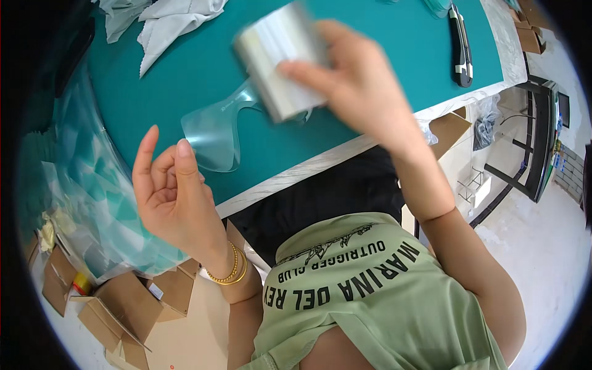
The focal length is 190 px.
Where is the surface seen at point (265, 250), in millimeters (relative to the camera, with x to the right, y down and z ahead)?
(-91, 135, 385)

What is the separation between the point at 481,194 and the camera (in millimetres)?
1160

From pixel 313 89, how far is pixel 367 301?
0.19m

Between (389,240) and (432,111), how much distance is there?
0.19 m

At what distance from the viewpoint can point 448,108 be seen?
0.22 meters

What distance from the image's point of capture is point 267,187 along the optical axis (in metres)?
0.23

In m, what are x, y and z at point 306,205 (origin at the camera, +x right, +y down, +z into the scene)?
(-0.003, 0.031, 0.328)

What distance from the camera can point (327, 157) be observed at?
0.729 ft

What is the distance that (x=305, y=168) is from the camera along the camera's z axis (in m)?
0.22

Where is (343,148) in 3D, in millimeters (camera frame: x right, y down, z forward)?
(42, -45, 221)

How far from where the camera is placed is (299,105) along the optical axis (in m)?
0.16

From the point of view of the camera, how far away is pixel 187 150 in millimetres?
129

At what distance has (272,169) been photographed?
0.22 meters

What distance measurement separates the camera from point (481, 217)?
1836mm
